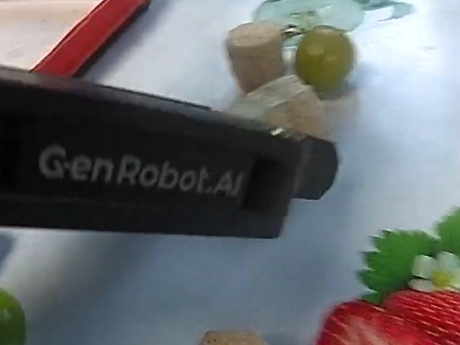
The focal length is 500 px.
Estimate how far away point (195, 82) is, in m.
0.228
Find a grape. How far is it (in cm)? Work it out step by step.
Position in the image: (325, 55)
Edges: (295, 48), (352, 72)
Apparent size = sqrt((352 - 295)**2 + (72 - 48)**2) = 62 px
True size ~ 2.5 cm
Depth = focal length * true size / apparent size = 500 * 2.5 / 62 = 20.2 cm
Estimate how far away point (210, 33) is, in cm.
25.0
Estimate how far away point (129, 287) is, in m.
0.170
